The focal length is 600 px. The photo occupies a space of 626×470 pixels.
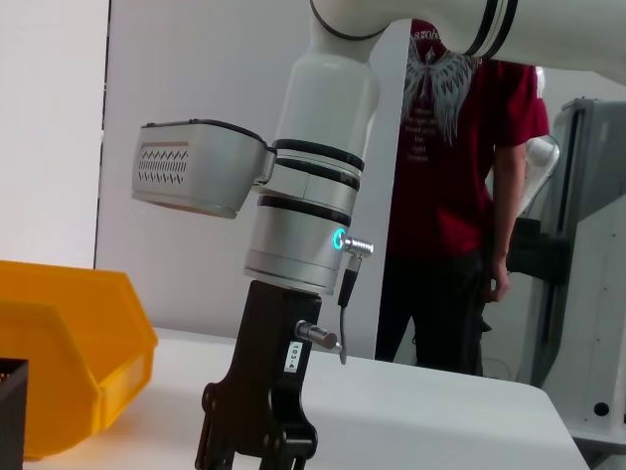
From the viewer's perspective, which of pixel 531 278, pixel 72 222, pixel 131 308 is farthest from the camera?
pixel 531 278

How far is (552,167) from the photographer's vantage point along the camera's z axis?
184.4 centimetres

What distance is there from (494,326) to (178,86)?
1747 millimetres

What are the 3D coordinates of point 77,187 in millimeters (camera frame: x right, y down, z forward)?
(-308, -62, 795)

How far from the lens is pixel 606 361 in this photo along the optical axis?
194.1 centimetres

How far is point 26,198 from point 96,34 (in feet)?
0.824

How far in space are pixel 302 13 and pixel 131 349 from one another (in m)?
0.494

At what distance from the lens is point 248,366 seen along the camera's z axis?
0.351m

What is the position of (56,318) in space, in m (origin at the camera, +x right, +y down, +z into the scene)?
(-0.174, 0.057, 0.413)

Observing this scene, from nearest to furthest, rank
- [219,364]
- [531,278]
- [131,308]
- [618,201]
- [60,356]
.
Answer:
[60,356] → [131,308] → [219,364] → [618,201] → [531,278]

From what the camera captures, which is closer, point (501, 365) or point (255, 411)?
point (255, 411)

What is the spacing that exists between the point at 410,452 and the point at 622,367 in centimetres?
169.7

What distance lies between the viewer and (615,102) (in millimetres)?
1900

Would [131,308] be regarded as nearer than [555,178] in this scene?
Yes

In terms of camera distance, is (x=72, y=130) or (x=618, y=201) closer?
(x=72, y=130)

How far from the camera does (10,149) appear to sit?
65.7 centimetres

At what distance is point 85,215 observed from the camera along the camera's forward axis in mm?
822

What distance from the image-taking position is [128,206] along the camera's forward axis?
33.34 inches

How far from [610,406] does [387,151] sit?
1569 millimetres

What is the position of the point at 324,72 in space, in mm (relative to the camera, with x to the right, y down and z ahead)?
(7, -99, 370)

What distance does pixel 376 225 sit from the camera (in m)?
0.818

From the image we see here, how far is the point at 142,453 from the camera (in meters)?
0.471

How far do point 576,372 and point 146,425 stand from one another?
5.796 feet
